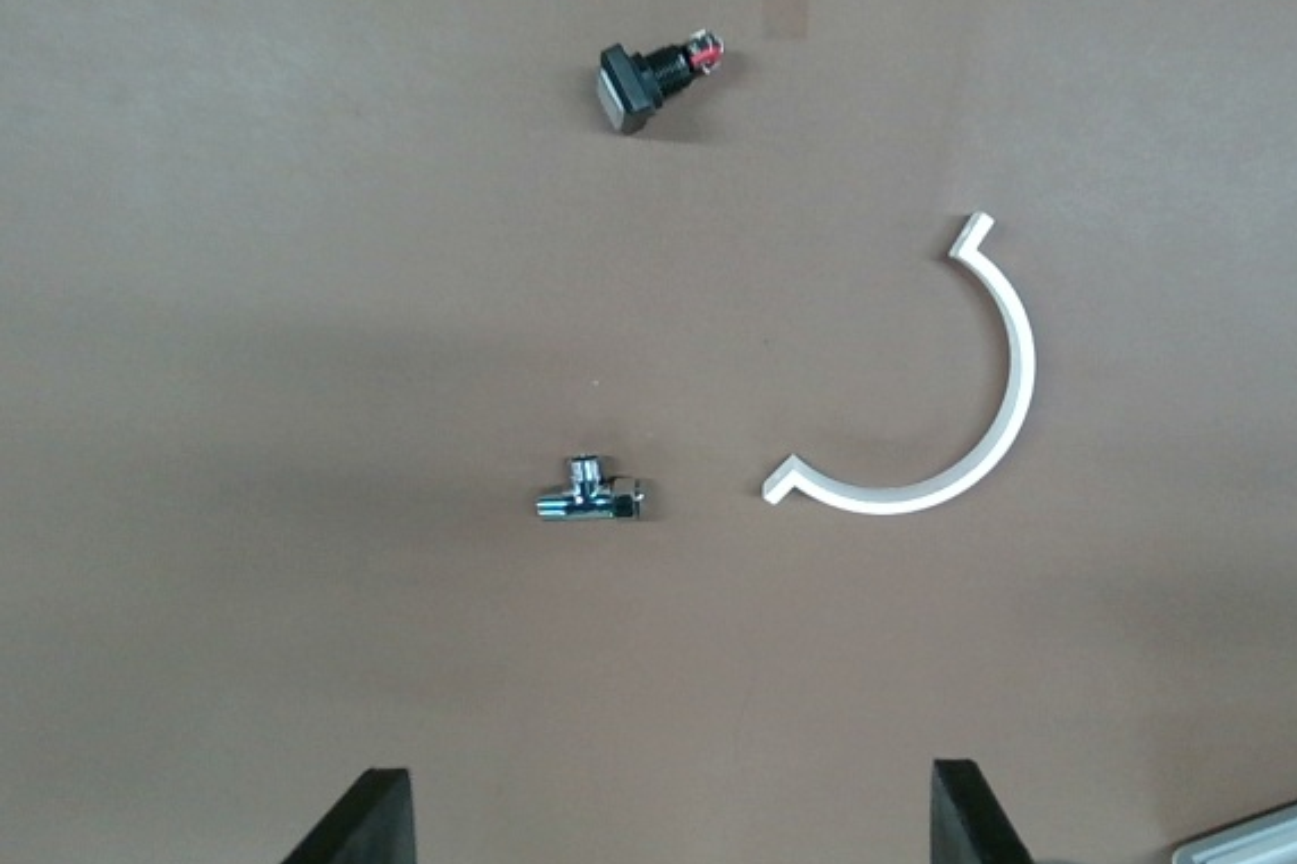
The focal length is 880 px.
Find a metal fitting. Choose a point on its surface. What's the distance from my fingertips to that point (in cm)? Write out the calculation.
Where the fingertips would meet: pixel (677, 784), depth ≈ 16.4 cm
Metal fitting: pixel (592, 493), depth ≈ 50.4 cm
Ahead = object depth − fingertip depth = 50.4 − 16.4 = 34.0 cm
Right of the fingertips ≈ -7.0 cm
Down from the fingertips ≈ -3.9 cm
Straight-line distance = √(ahead² + right² + down²) = √(34.0² + (-7.0)² + (-3.9)²) = 34.9 cm
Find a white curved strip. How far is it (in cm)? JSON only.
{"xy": [794, 477], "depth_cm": 49.6}
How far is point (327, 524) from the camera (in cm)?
52.8
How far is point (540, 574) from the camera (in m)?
0.533
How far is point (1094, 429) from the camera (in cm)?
50.5
